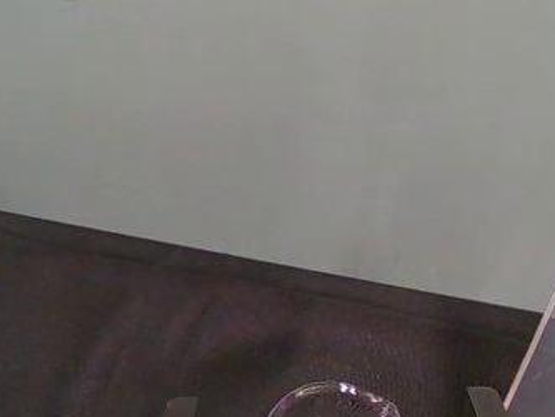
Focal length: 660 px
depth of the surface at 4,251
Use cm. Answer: About 29.2 centimeters
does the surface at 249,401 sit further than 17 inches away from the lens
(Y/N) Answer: N
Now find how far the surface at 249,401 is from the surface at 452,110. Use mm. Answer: About 458 millimeters
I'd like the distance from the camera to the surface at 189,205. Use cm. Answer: About 76.0 centimeters
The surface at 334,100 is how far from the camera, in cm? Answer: About 64.9 centimeters
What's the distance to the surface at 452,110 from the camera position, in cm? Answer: About 63.0 centimeters
